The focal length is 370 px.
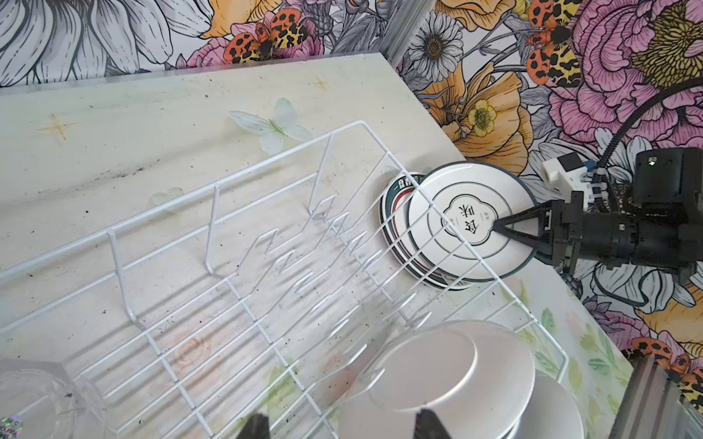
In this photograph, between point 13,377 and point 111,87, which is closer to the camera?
point 13,377

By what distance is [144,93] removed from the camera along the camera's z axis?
0.460 metres

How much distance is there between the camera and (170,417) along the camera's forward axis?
0.307 m

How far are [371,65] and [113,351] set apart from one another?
617mm

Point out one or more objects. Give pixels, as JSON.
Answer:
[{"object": "clear tumbler", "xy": [6, 431]}]

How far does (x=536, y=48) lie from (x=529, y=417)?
56.1 cm

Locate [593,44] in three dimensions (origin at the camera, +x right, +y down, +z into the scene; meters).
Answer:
(0.369, -0.249, 0.575)

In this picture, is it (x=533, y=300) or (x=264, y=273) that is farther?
(x=533, y=300)

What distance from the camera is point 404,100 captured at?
718 millimetres

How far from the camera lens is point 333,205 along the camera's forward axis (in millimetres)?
504

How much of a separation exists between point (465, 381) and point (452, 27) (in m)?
0.643

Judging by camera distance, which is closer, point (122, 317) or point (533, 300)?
point (122, 317)

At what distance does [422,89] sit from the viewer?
2.644 feet

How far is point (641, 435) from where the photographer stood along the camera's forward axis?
538 millimetres

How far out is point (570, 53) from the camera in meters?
0.599

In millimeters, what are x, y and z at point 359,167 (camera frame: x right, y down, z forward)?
(11, -74, 565)

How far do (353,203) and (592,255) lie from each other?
30.4 centimetres

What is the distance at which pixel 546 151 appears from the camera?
2.199 feet
